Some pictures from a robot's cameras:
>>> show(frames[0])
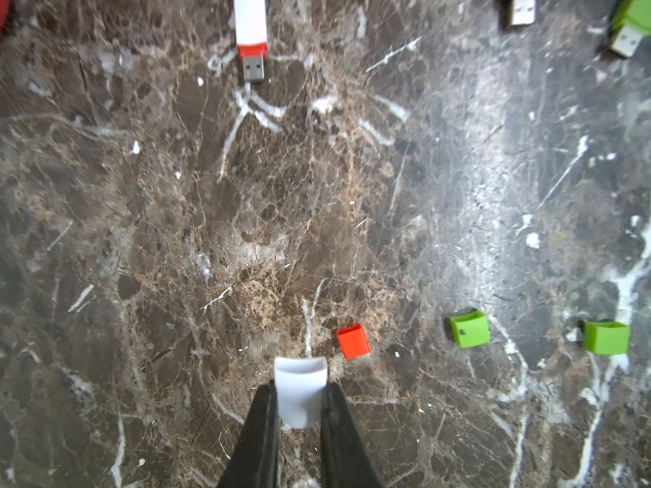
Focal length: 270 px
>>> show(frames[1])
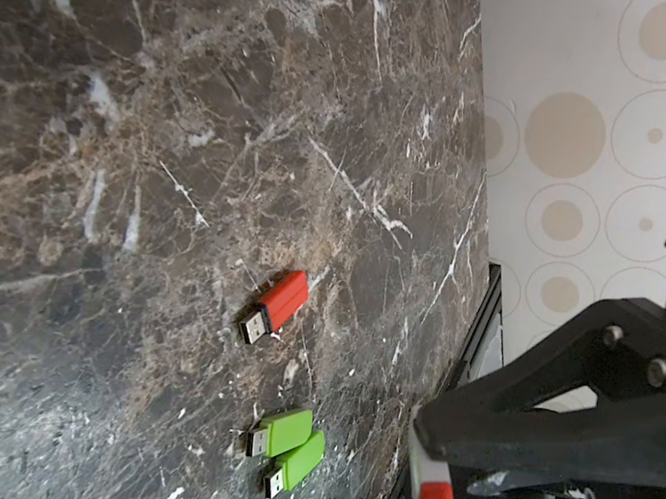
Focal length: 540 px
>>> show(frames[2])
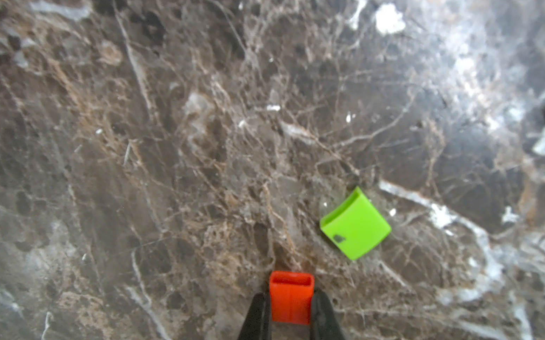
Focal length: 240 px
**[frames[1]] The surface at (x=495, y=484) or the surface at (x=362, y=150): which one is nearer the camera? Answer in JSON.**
{"answer": "surface at (x=495, y=484)"}

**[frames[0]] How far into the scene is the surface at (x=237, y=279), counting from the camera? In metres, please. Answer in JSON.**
{"answer_m": 0.175}

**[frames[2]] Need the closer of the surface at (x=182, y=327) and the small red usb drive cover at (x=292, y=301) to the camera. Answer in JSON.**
{"answer": "small red usb drive cover at (x=292, y=301)"}

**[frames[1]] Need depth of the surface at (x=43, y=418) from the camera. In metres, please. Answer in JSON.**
{"answer_m": 0.192}

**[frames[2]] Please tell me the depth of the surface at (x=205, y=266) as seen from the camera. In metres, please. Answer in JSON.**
{"answer_m": 0.102}

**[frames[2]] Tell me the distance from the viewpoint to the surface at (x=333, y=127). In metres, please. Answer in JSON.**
{"answer_m": 0.081}

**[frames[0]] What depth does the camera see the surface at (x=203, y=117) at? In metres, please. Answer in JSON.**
{"answer_m": 0.164}

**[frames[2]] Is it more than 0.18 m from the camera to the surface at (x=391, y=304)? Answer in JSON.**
{"answer": false}

